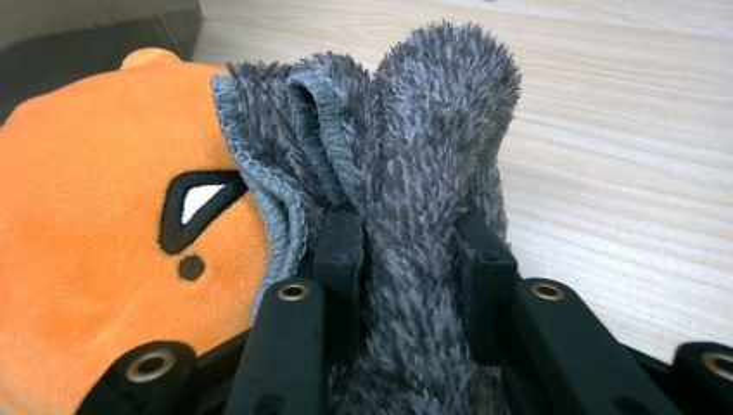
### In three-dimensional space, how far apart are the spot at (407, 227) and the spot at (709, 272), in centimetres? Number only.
16.1

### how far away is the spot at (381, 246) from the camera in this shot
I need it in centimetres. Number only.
8.0

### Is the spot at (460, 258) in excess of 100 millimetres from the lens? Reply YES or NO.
NO

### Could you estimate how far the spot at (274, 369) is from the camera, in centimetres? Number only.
5.3

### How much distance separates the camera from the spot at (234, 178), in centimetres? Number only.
11.3

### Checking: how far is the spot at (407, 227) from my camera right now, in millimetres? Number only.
80

